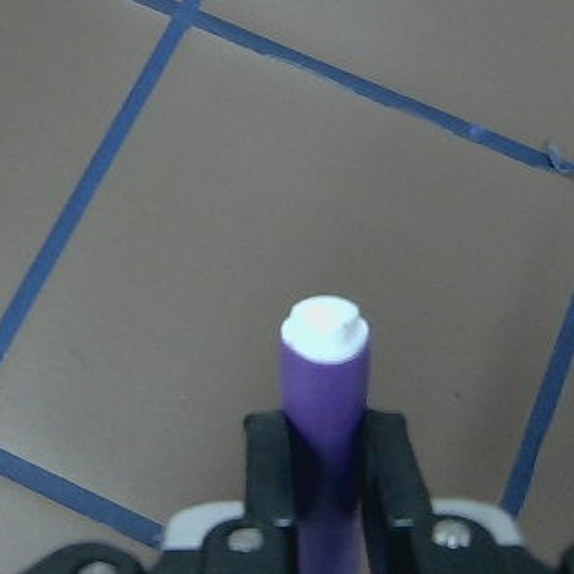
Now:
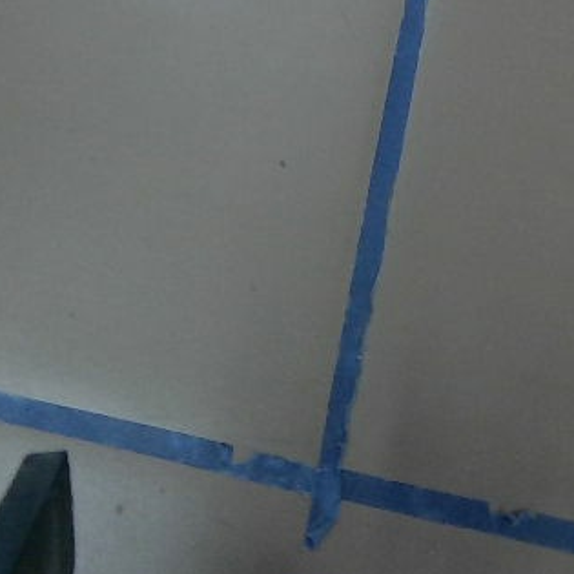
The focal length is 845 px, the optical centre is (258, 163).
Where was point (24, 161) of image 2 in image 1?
[243, 342]
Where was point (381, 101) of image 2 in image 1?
[548, 359]
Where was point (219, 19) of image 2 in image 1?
[423, 253]
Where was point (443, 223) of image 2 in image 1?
out of view
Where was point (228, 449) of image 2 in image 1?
out of view
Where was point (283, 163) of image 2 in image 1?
[460, 395]
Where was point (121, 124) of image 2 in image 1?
hidden
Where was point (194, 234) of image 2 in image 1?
hidden
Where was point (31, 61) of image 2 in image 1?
[261, 253]
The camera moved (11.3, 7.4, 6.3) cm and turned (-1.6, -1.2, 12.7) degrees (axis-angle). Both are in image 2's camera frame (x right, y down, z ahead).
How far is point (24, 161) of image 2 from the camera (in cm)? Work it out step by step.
Match in image 1: (243, 342)
Lens distortion: small
Without the rotation = (243, 342) rotated by (1.6, 1.2, -12.7) degrees = (298, 315)
Parallax in x = 298 - 24 = 274 px
Pixels from centre = 298 - 258 = 40 px
Depth = (focal length * move right - pixels from centre * move ahead) / parallax = (845 * 11.3 - 40 * 6.3) / 274 = (9548.5 - 252) / 274 = 9296.5 / 274 = 33.9 cm
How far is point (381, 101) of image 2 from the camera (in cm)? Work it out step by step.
Match in image 1: (548, 359)
Lens distortion: small
Without the rotation = (548, 359) rotated by (1.6, 1.2, -12.7) degrees = (600, 265)
Parallax in x = 600 - 381 = 219 px
Pixels from centre = 600 - 258 = 342 px
Depth = (focal length * move right - pixels from centre * move ahead) / parallax = (845 * 11.3 - 342 * 6.3) / 219 = (9548.5 - 2154.6) / 219 = 7393.9 / 219 = 33.8 cm
